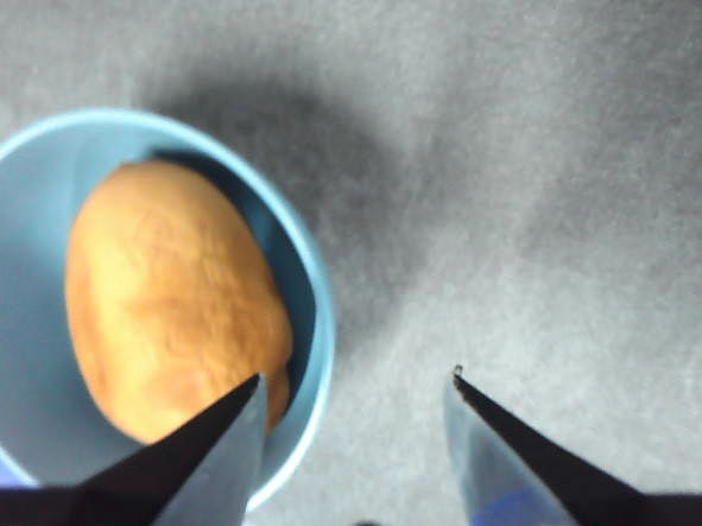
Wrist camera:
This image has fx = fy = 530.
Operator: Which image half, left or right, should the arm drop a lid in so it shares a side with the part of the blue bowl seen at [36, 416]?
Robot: left
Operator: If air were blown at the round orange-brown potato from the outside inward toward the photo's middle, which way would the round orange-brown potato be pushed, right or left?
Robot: right
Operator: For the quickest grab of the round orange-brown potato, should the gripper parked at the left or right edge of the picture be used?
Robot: left
